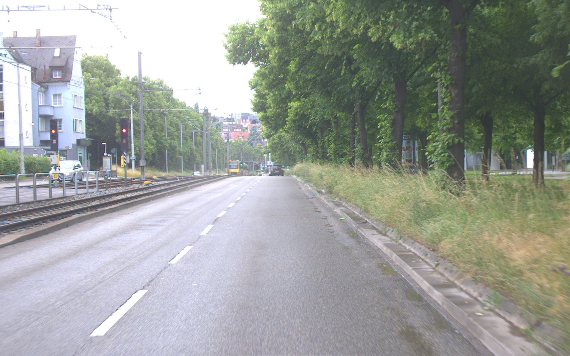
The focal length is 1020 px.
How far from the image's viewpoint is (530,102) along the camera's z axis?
1525 inches

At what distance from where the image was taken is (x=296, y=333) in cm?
861

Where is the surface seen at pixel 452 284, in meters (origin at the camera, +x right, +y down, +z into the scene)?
(1.85, 1.19, 11.12)

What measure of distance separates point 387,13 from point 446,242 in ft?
23.2

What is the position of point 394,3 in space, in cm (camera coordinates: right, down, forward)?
(210, -321, 1918)

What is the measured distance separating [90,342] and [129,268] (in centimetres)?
569

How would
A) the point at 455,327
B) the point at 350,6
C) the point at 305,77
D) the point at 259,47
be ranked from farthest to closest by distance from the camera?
1. the point at 305,77
2. the point at 259,47
3. the point at 350,6
4. the point at 455,327

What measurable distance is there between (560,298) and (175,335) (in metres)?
3.41

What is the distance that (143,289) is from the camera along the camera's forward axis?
11683mm

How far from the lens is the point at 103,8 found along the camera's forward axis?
3986cm

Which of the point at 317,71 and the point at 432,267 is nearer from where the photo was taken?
the point at 432,267

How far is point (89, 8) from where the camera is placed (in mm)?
39803

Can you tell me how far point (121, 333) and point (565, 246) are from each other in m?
3.72

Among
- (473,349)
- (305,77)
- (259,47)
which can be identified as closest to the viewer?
(473,349)

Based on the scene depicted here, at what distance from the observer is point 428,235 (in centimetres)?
1459

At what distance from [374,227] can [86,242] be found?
19.6 ft

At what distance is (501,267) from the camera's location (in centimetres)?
994

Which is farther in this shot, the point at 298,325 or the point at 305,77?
the point at 305,77

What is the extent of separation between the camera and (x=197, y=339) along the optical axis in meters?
8.41

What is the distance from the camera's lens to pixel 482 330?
8398 millimetres

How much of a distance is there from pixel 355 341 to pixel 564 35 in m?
18.2

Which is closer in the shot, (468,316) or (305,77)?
(468,316)

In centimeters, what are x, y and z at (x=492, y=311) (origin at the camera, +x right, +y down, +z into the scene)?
(186, 122, 907)
